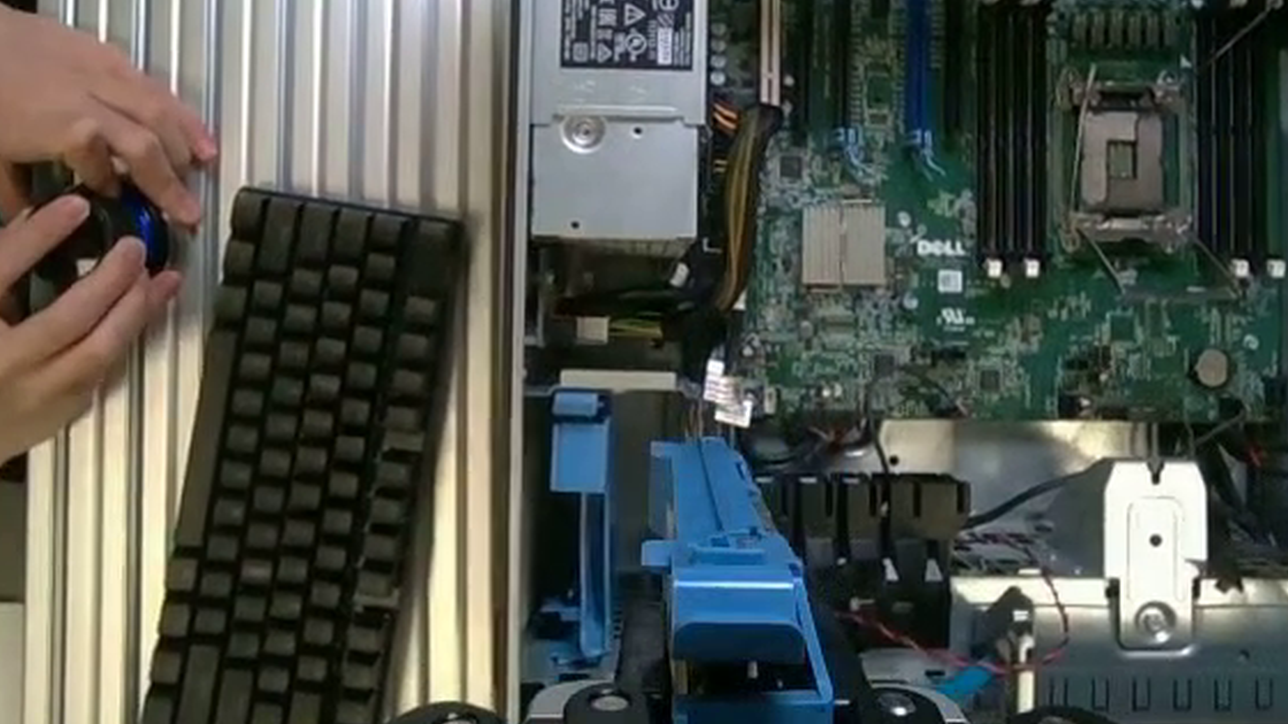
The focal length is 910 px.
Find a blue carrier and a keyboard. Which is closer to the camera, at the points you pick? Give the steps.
Blue carrier: at (734, 603), depth ≈ 11.1 cm
Keyboard: at (295, 481), depth ≈ 46.7 cm
Comparison: 11.1 < 46.7
Closer: blue carrier
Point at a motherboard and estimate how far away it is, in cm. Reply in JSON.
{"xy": [1006, 134], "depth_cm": 49.4}
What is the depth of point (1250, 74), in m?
0.500
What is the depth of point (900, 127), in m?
0.494
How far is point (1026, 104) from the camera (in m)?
0.495
